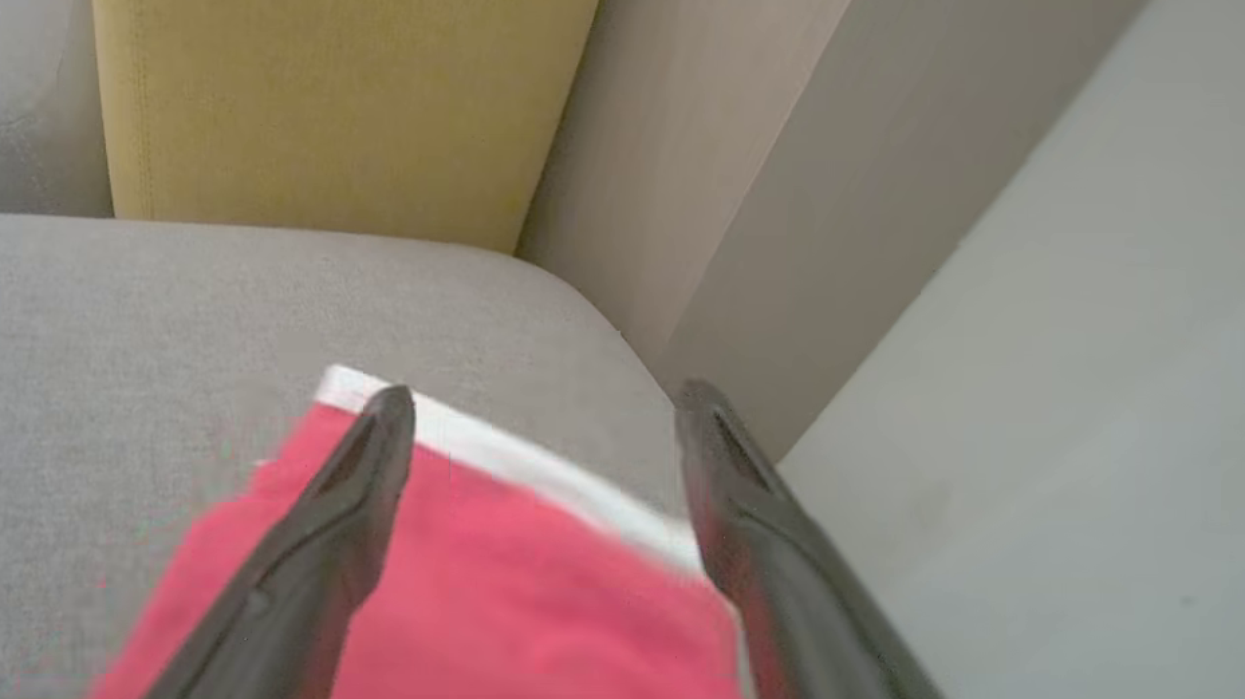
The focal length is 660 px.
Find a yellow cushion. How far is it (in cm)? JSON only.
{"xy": [349, 4], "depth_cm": 37.6}
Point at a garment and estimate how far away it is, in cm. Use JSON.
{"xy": [493, 635], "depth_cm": 22.3}
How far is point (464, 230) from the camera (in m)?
0.515
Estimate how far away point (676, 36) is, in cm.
40.5
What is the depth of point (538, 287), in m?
0.421
